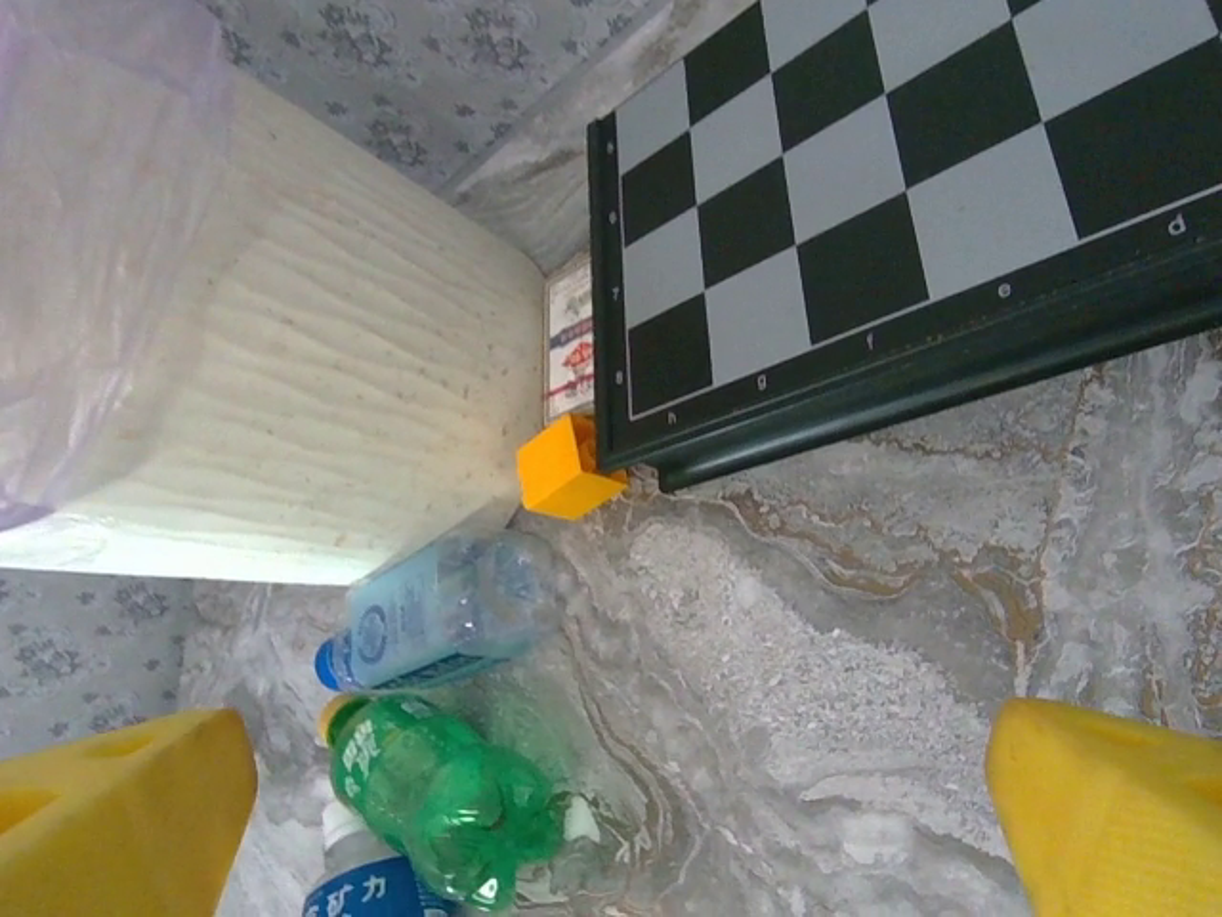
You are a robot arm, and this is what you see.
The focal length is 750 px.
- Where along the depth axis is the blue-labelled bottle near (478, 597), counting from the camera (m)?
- Around 0.322 meters.
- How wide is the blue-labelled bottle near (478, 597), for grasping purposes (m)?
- About 0.063 meters.
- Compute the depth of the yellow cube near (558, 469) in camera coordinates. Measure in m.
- That's 0.332 meters.
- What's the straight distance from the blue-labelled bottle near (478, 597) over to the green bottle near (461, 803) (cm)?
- They're about 8.2 centimeters apart.
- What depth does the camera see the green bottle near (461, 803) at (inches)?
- Roughly 11.6 inches.
